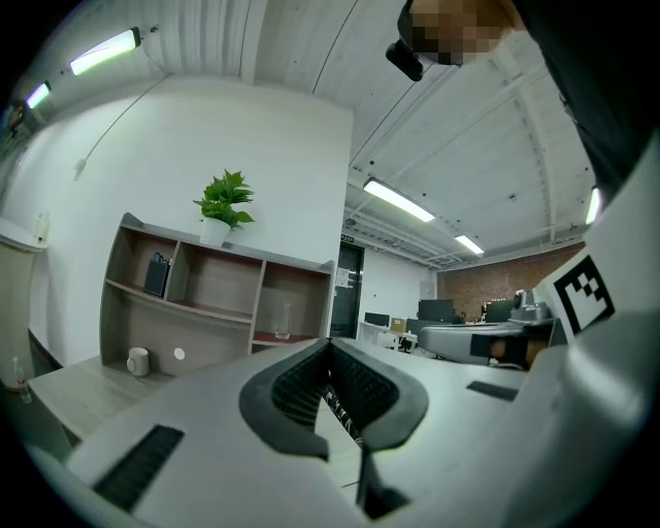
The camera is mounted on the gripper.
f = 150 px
[request] How far is pixel (x=207, y=352) from me, looking through this camera in cm?
[reply] 46.9 cm
[request] How far does pixel (x=328, y=201) lie from the point of view of this shot in cm?
[reply] 80.1 cm
[request] Depth of pixel (x=265, y=340) from the viewer in cm?
[reply] 46.2 cm
[request] Estimate the camera's range to pixel (x=355, y=331). Give it in cm.
[reply] 353.7 cm
[request] How much distance separates the camera from pixel (x=283, y=281) in cm?
[reply] 63.2 cm
[request] What's the distance to pixel (x=465, y=262) from the camera position in cm?
[reply] 392.1 cm
[request] Depth of pixel (x=378, y=300) from the viewer in cm?
[reply] 388.8 cm
[request] Give the 3D distance separating pixel (x=378, y=300) and pixel (x=355, y=331). Give it in cm.
[reply] 101.0 cm
